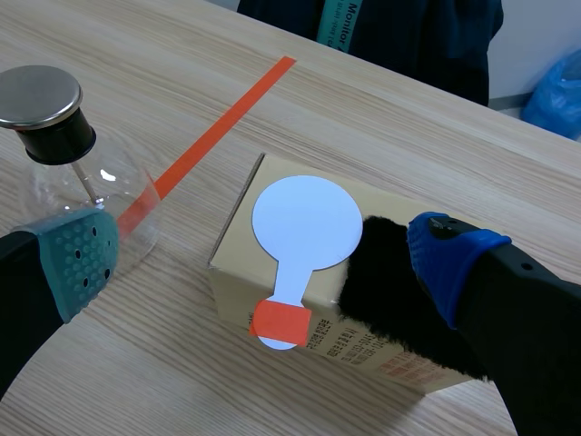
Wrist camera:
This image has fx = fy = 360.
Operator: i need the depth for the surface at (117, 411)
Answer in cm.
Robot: 24.5
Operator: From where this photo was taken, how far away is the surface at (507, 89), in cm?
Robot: 153.4
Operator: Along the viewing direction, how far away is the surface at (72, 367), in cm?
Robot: 25.7
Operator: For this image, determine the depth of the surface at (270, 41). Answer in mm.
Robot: 521
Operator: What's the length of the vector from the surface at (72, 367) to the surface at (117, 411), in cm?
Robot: 4.8
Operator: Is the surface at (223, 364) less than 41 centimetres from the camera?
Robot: Yes
